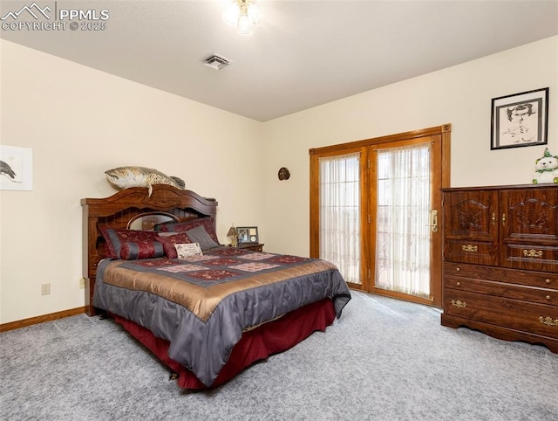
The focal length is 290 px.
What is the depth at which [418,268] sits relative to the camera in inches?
139

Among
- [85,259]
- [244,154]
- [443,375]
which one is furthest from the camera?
[244,154]

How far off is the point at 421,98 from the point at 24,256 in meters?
4.57

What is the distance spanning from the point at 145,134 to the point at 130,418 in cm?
314

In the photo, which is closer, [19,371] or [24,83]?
[19,371]

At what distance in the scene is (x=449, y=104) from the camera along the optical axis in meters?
3.29

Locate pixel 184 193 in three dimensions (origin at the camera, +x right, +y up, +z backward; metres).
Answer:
(-1.25, 0.22, -3.87)

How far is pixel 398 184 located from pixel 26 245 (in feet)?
13.4

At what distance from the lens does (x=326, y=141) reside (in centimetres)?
438

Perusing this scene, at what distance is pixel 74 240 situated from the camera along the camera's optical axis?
10.4 feet

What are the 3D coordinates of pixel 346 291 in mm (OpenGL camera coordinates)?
(672, -802, -2912)

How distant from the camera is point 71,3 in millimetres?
2301

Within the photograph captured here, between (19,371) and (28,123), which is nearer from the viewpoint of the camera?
(19,371)

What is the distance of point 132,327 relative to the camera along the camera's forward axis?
2482 millimetres

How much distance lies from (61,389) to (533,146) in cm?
429

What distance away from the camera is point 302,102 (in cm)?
433

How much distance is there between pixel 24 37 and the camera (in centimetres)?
270

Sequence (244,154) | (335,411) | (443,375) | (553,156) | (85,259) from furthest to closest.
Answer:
(244,154) → (85,259) → (553,156) → (443,375) → (335,411)

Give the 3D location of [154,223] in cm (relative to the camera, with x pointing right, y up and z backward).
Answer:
(-159, -16, -374)

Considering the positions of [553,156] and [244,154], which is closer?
[553,156]

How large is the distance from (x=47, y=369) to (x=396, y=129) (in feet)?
13.5

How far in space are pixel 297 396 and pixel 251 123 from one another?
170 inches

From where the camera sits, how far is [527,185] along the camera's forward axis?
8.01 feet
